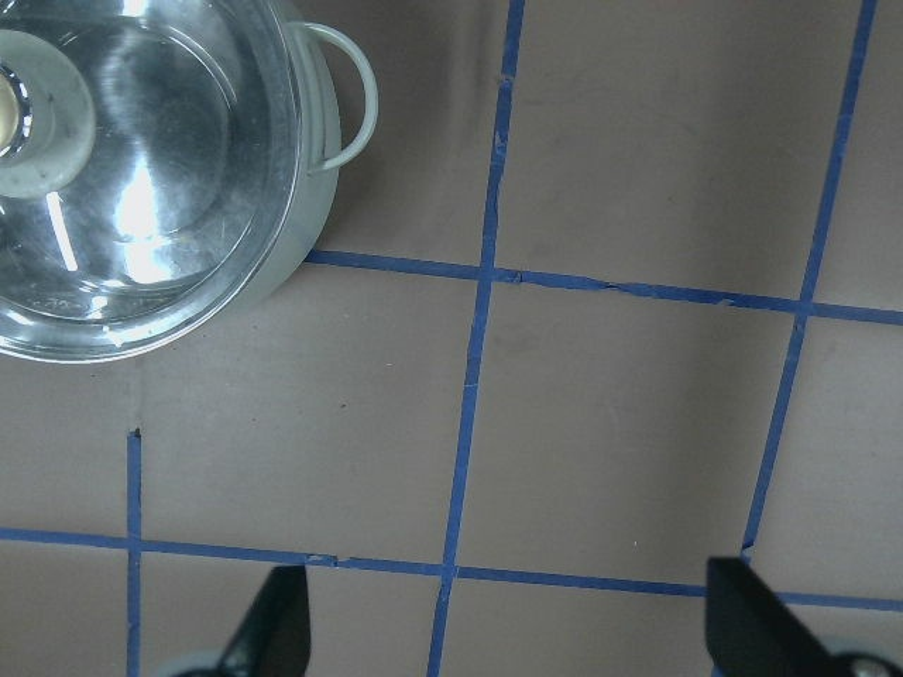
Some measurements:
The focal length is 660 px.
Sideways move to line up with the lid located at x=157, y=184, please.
Roughly 17.7 cm left.
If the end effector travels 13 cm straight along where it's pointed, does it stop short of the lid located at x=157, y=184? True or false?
true
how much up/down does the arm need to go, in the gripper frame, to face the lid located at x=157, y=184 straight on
A correction of 12.0 cm up.
